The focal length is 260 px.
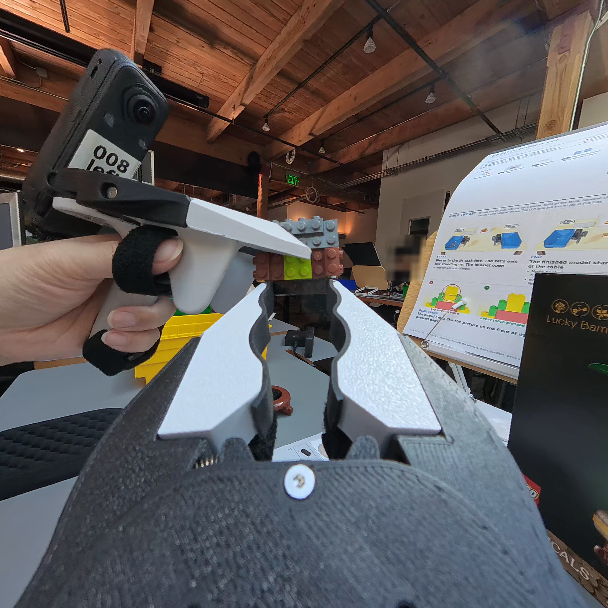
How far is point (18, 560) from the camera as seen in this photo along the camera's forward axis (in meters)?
0.219

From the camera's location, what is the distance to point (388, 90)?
314.9 centimetres

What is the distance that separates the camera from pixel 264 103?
13.166 feet

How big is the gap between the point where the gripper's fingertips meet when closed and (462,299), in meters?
0.355

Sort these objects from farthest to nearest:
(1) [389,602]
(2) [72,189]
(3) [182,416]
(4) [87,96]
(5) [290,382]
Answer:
(5) [290,382], (4) [87,96], (2) [72,189], (3) [182,416], (1) [389,602]

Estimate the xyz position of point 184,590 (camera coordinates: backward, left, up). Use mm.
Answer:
(-38, 18, -43)

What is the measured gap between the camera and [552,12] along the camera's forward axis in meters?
1.852

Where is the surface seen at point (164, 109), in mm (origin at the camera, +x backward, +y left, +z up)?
(-182, 99, 139)

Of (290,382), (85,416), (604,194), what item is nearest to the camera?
(604,194)

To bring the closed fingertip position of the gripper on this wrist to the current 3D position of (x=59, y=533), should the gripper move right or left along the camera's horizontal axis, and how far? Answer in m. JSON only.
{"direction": "left", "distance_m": 0.043}

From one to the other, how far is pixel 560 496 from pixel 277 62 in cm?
389.9

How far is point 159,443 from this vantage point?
6.1 centimetres

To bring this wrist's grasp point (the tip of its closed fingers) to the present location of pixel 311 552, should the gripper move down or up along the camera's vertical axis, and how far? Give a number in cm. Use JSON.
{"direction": "down", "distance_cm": 5.4}

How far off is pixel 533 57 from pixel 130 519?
476.4 cm

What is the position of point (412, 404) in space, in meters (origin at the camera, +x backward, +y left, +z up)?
(-0.069, -0.029, -0.027)

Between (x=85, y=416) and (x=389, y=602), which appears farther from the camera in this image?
(x=85, y=416)

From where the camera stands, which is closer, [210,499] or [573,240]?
[210,499]

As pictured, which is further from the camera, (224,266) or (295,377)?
(295,377)

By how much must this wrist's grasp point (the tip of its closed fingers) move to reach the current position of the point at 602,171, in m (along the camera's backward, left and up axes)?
(-0.173, -0.383, 0.157)

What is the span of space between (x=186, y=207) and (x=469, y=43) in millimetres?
3728

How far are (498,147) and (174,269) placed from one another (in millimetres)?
5194

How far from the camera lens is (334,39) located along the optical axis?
2819mm

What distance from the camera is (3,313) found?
13.3 centimetres

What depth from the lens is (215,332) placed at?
9.5cm

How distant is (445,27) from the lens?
2.542 metres

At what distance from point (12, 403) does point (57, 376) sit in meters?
0.112
